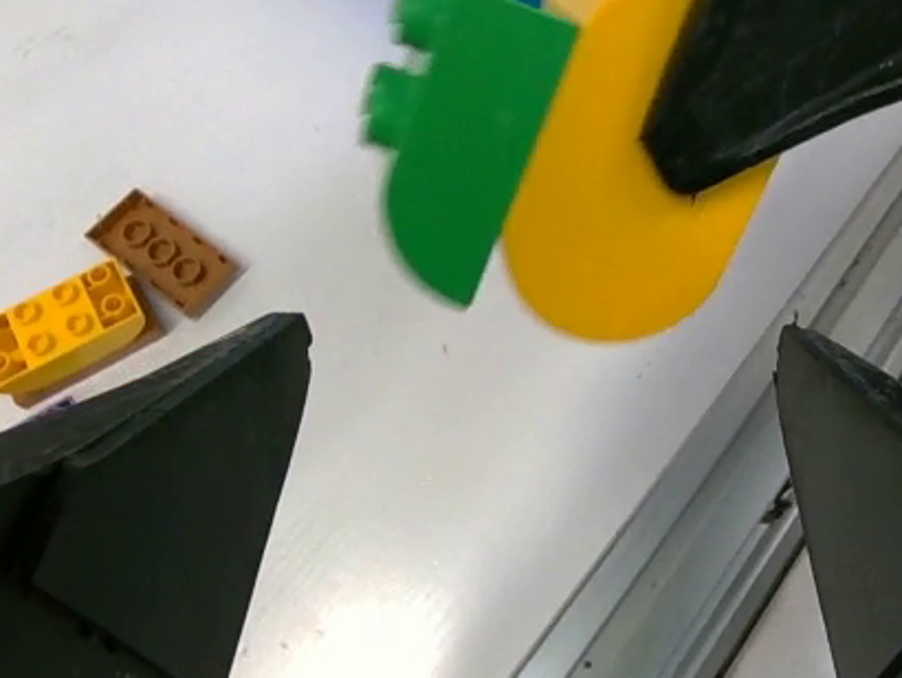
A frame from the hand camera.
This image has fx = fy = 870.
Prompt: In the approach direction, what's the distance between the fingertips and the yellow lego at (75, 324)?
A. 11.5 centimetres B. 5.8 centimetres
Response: A.

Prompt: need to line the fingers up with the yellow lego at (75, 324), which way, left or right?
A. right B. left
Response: B.

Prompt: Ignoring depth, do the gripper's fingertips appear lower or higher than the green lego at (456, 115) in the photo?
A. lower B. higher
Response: A.

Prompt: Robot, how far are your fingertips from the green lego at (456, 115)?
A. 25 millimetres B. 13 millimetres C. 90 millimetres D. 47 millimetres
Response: D.

